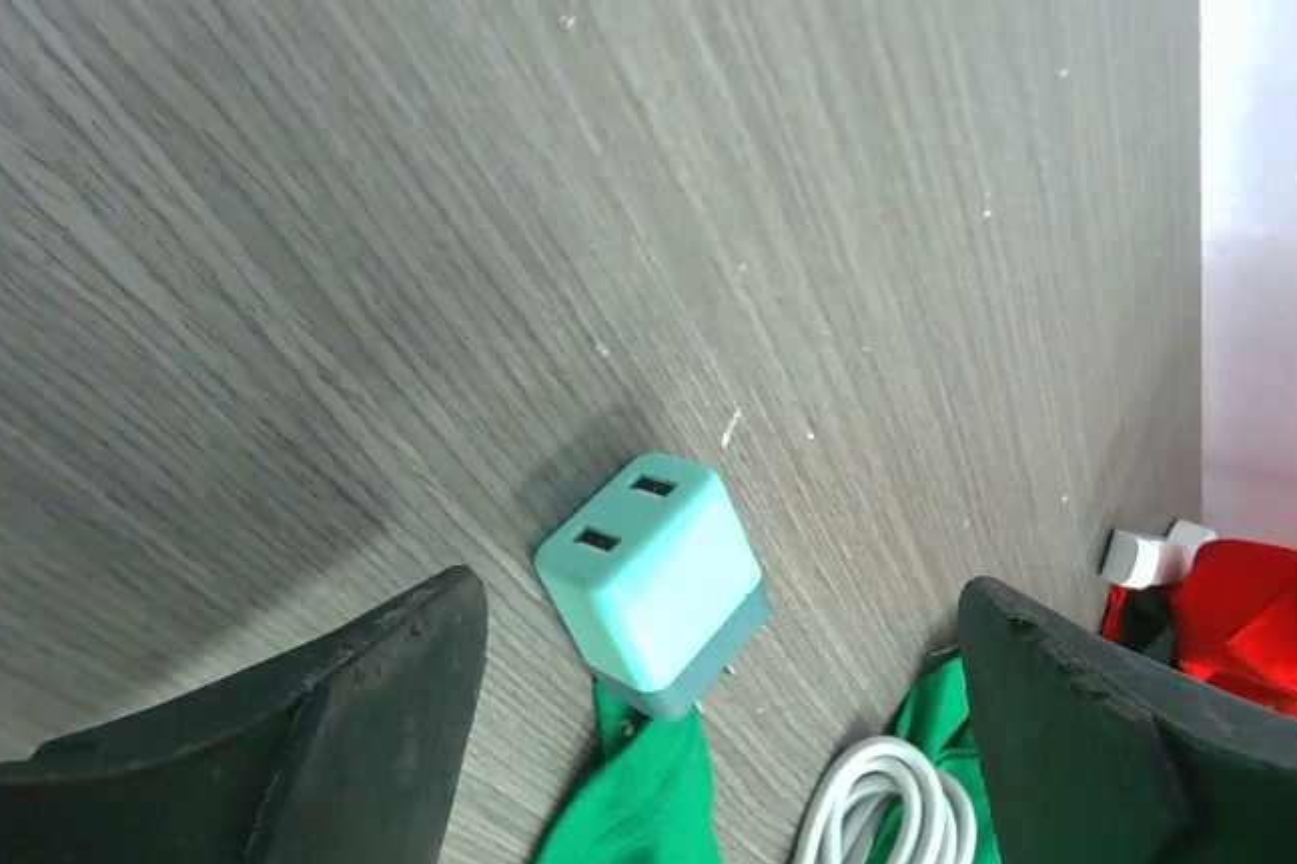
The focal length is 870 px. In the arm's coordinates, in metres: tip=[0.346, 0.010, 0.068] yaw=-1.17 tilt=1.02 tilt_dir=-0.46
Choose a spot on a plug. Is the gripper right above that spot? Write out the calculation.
Plug: pixel (648, 562)
Spot straight below the gripper: (569, 541)
Offset right in the image ≈ 0.009 m
Offset up in the image ≈ -0.004 m
Image right, in the arm's axes = (cos(yaw), sin(yaw)) = (cos(-1.17), sin(-1.17)) = (0.390, -0.921)
Image up, in the arm's axes = (-sin(yaw), cos(yaw)) = (0.921, 0.390)
Move = offset right × image right + offset up × image up = 0.009 × (0.390, -0.921) + (-0.004) × (0.921, 0.390) = (0.000, -0.010) m
Goal = tip + move = (0.346, 0.010) + (0.000, -0.010) = (0.346, 0.000) m
Length of the move = √(0.000² + (-0.010)²) = 0.010 m
Lined up (within 0.02 m)? 0.010 < 0.02, so yes
